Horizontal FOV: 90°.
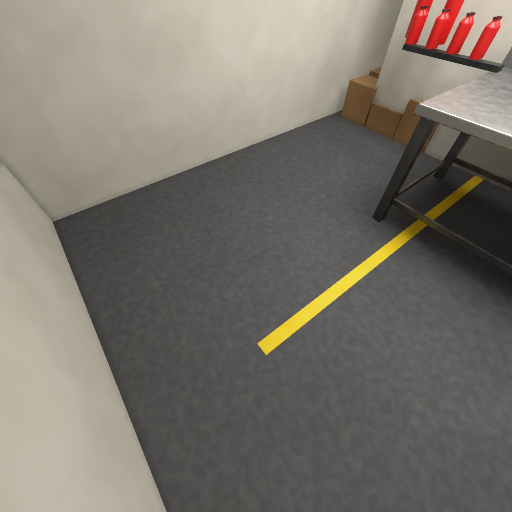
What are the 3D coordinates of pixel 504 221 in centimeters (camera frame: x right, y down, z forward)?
(202.4, -28.1, 207.0)

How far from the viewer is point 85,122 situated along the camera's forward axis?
1771mm

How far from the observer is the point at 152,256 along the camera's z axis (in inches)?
71.92

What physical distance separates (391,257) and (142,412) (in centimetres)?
180.0

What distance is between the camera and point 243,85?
231.9 centimetres

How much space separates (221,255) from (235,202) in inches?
23.36

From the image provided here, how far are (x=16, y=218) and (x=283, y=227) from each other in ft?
5.287

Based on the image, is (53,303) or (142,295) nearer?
(53,303)

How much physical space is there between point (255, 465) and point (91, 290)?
1.379 metres

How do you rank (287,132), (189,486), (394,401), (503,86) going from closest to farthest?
(189,486), (394,401), (503,86), (287,132)

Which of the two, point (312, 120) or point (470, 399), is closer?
point (470, 399)

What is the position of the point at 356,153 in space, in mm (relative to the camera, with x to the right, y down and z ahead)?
(1073, -1094, 2714)

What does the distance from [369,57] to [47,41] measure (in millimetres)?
3280

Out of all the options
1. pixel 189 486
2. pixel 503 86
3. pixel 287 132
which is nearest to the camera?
pixel 189 486

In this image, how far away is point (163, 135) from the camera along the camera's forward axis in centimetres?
215.7

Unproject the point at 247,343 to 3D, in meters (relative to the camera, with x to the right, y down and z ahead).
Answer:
(-0.048, 0.495, 1.438)

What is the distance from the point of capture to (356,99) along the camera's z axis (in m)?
2.997

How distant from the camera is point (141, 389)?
1.290 m

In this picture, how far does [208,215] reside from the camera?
2099 mm

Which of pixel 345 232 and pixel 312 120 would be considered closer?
pixel 345 232

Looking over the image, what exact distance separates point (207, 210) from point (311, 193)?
93.6cm

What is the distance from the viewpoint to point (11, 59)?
4.575 feet

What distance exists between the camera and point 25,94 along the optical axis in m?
1.510
